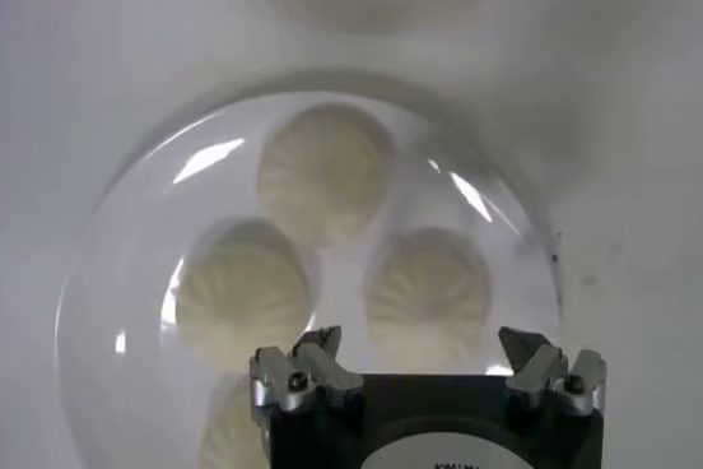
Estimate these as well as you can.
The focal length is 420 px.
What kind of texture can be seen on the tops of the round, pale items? They have pleat-like ridges spreading out from the center.
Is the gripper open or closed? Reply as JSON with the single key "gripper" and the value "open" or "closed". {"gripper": "open"}
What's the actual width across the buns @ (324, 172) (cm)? 7.9 cm
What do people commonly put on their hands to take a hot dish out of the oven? Oven mitts
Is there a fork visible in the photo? No, there isn't.
